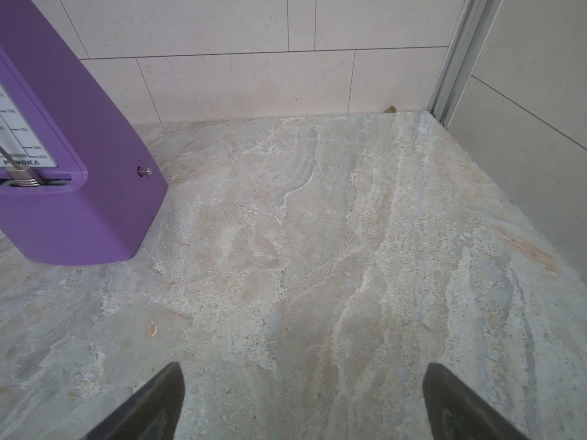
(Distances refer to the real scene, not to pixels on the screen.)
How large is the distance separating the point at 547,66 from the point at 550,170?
102mm

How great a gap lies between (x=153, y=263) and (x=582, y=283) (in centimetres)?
36.0

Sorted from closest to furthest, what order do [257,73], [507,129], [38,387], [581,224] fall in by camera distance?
[38,387], [581,224], [507,129], [257,73]

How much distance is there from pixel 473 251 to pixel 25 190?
354 mm

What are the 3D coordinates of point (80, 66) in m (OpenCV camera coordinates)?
(-0.154, -0.104, 0.191)

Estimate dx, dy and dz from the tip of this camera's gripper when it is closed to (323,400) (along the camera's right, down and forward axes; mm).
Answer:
(14, 48, 53)

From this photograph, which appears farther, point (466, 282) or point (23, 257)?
point (23, 257)

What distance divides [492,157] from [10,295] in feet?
1.74

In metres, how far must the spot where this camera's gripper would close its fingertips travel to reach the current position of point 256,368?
0.08

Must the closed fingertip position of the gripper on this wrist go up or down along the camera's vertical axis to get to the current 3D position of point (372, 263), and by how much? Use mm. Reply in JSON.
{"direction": "up", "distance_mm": 20}

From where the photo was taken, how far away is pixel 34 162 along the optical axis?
0.584 ft

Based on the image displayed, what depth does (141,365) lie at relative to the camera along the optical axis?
164mm

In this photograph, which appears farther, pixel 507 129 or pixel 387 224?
pixel 507 129

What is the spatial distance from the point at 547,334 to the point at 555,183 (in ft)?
0.55

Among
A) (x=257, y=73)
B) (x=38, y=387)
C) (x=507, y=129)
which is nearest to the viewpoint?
(x=38, y=387)

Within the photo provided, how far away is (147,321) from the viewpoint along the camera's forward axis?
0.18 meters

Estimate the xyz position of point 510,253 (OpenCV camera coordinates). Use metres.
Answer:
(0.195, 0.028, 0.212)

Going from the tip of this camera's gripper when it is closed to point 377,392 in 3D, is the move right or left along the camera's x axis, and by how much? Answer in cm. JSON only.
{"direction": "right", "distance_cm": 4.8}

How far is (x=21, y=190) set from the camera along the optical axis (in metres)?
0.18

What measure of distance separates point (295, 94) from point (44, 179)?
12.67 inches

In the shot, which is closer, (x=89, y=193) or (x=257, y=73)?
(x=89, y=193)

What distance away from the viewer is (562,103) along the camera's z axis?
24.5 centimetres

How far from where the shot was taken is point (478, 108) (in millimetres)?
349

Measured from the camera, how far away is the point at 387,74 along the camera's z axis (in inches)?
15.44

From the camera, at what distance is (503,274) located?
0.650 feet

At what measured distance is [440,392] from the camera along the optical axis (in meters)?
0.08

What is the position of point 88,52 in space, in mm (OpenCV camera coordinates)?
(-259, -198, 336)
